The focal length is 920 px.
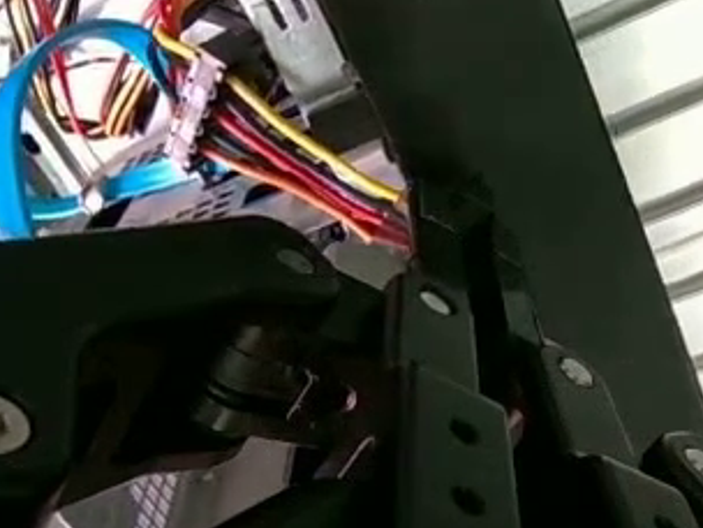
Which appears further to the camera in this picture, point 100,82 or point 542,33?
point 100,82

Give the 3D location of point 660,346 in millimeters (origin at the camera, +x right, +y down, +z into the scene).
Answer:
(62, 17, 181)

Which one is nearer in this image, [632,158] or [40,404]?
[40,404]

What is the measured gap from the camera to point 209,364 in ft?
0.352

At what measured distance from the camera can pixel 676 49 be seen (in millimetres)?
328

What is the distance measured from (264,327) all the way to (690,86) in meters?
0.274

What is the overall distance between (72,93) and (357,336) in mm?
197

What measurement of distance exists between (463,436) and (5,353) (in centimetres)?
4.4

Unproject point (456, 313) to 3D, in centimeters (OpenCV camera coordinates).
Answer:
(1.4, 0.7, 11.8)

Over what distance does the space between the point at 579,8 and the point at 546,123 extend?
182 mm

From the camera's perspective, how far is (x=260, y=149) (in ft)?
0.550

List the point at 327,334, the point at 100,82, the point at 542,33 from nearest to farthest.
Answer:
1. the point at 327,334
2. the point at 542,33
3. the point at 100,82

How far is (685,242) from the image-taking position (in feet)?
1.199

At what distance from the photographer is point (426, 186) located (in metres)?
0.153

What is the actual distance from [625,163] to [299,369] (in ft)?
0.879

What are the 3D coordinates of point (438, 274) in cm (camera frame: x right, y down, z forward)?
(1.2, 0.2, 12.6)

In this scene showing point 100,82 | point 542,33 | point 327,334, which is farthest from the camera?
point 100,82

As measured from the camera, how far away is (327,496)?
0.287 feet

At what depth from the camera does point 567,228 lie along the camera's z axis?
6.66 inches

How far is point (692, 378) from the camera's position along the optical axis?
0.606 ft

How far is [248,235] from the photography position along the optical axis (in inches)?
4.44

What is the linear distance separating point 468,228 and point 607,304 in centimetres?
4.4
